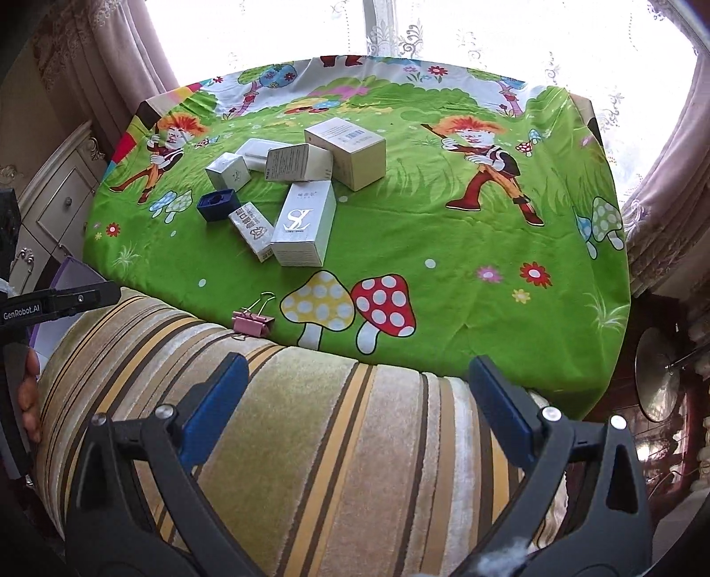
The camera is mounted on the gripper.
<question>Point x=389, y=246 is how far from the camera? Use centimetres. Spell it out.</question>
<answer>Twenty-five centimetres</answer>
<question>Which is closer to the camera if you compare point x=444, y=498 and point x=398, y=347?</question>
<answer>Point x=444, y=498</answer>
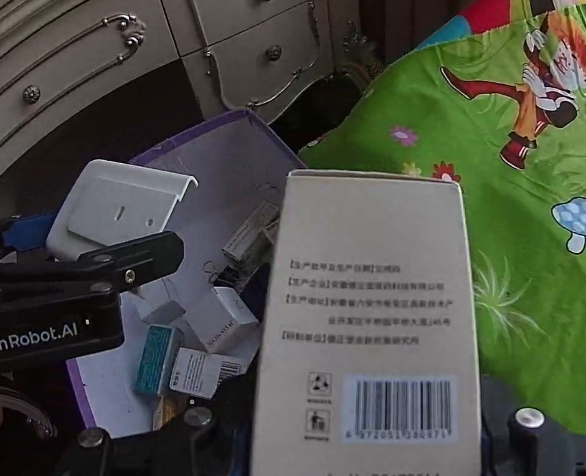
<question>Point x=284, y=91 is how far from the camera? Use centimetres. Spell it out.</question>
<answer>Sixty-five centimetres</answer>
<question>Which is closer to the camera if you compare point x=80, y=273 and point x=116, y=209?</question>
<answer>Point x=80, y=273</answer>
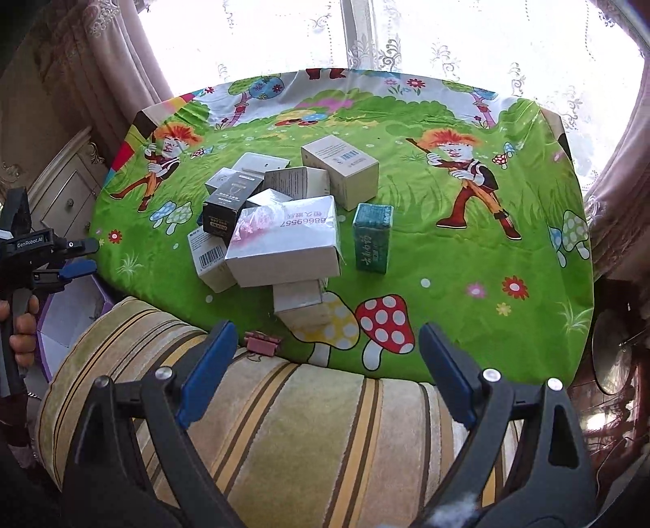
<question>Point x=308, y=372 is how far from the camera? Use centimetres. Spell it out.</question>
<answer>Eighteen centimetres</answer>
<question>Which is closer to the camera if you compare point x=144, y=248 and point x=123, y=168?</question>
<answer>Point x=144, y=248</answer>
